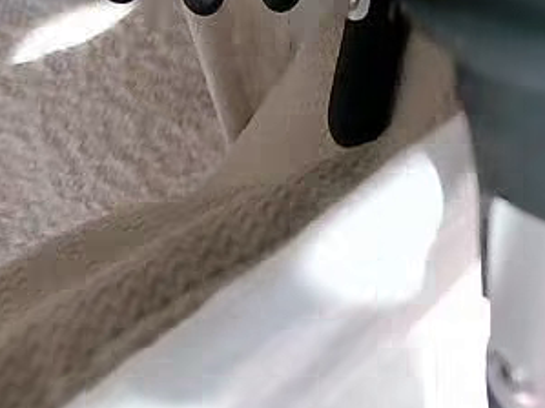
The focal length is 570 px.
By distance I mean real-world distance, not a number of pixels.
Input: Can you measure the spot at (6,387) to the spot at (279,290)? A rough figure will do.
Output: Straight line: 2 inches.
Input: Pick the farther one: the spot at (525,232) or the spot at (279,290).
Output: That's the spot at (279,290).
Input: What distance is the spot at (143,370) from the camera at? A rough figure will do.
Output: It's roughly 4 inches from the lens.
